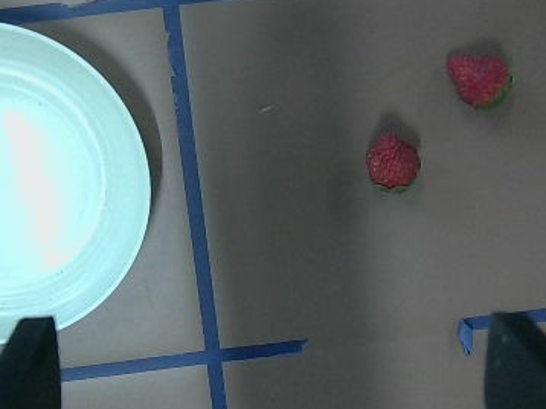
the strawberry at (x=484, y=80) sideways correction = right by 13.6 cm
the strawberry at (x=484, y=80) forward separation from the gripper tips along the gripper's axis = 26.9 cm
up-down alignment to the strawberry at (x=484, y=80), tool frame = up by 3.1 cm
